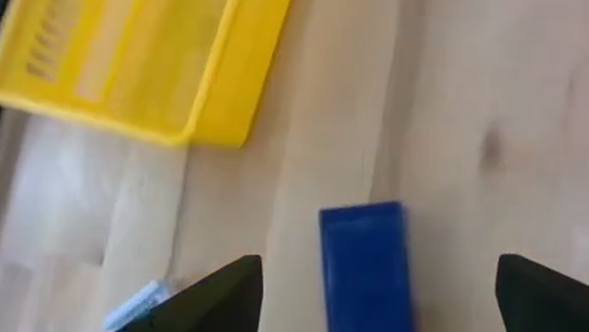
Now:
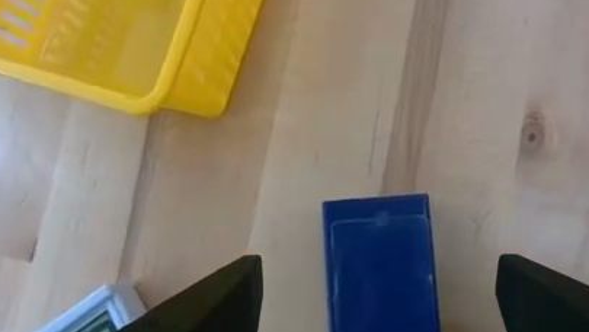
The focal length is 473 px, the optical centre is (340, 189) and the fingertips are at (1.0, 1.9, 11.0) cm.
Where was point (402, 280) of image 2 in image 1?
[381, 269]
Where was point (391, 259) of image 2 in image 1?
[372, 253]
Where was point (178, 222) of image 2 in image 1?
[211, 230]
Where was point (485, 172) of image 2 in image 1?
[453, 181]
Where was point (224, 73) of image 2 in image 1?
[244, 113]
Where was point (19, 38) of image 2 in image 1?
[92, 95]
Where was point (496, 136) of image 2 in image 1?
[461, 151]
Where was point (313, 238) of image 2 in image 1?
[313, 238]
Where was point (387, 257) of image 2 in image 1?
[369, 251]
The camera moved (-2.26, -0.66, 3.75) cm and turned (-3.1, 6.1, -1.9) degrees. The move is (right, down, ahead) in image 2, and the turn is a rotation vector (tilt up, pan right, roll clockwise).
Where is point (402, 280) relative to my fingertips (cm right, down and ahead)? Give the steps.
Match in image 1: (381, 269)
Lens distortion: small
Corrected for the turn = (381, 269) rotated by (3.1, -6.1, 1.9) degrees = (328, 243)
Parallax in x = 328 - 402 = -74 px
Pixels from centre = 328 - 340 = -12 px
Depth = (focal length * move right - pixels from centre * move ahead) / parallax = (473 * (-2.26) - (-12) * 3.75) / (-74) = (-1068.98 - (-45)) / (-74) = -1023.98 / (-74) = 13.8 cm
Right of the camera = (x - centre x) * depth / focal length = (402 - 340) * 13.8 / 473 = 1.8 cm
Down from the camera = (y - centre y) * depth / focal length = (280 - 189) * 13.8 / 473 = 2.7 cm
From the fingertips = (right, down, depth) - fingertips = (1.8, 2.7, 13.8) - (1.0, 1.9, 11.0) = (0.8, 0.8, 2.8) cm
Is that point where the fingertips would close? no
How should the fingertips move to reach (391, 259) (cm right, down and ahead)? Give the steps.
Match in image 1: (372, 253)
Lens distortion: small
Corrected for the turn = (372, 253) rotated by (3.1, -6.1, 1.9) degrees = (320, 227)
Parallax in x = 320 - 391 = -71 px
Pixels from centre = 320 - 340 = -20 px
Depth = (focal length * move right - pixels from centre * move ahead) / parallax = (473 * (-2.26) - (-20) * 3.75) / (-71) = (-1068.98 - (-75)) / (-71) = -993.98 / (-71) = 14.0 cm
Right of the camera = (x - centre x) * depth / focal length = (391 - 340) * 14.0 / 473 = 1.5 cm
Down from the camera = (y - centre y) * depth / focal length = (259 - 189) * 14.0 / 473 = 2.1 cm
From the fingertips = (right, down, depth) - fingertips = (1.5, 2.1, 14.0) - (1.0, 1.9, 11.0) = (0.5, 0.2, 3.0) cm
Is that point where the fingertips would close? no
